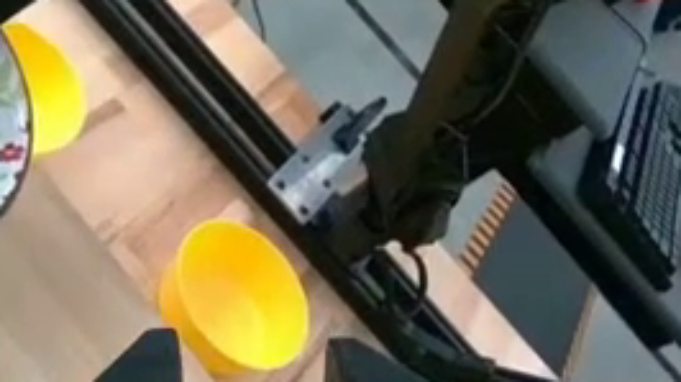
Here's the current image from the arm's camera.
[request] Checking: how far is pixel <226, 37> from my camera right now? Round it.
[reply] It's roughly 82 cm from the lens.
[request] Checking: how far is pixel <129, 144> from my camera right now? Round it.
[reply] It's roughly 66 cm from the lens.
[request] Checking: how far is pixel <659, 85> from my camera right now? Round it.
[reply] It's roughly 136 cm from the lens.
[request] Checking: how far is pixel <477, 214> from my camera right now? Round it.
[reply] It's roughly 258 cm from the lens.
